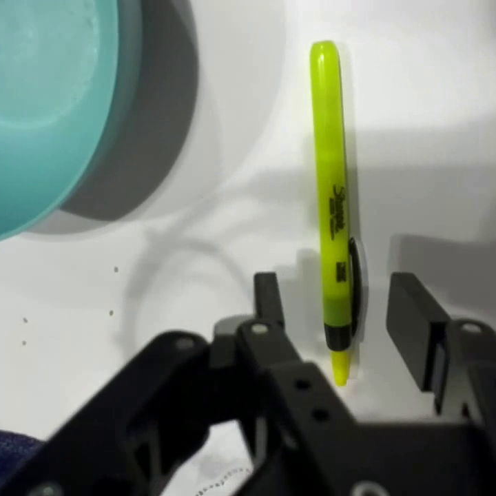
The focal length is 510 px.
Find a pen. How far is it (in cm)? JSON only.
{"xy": [323, 52], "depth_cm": 20.1}
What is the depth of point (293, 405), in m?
0.091
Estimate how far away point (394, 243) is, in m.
0.228
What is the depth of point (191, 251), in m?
0.250
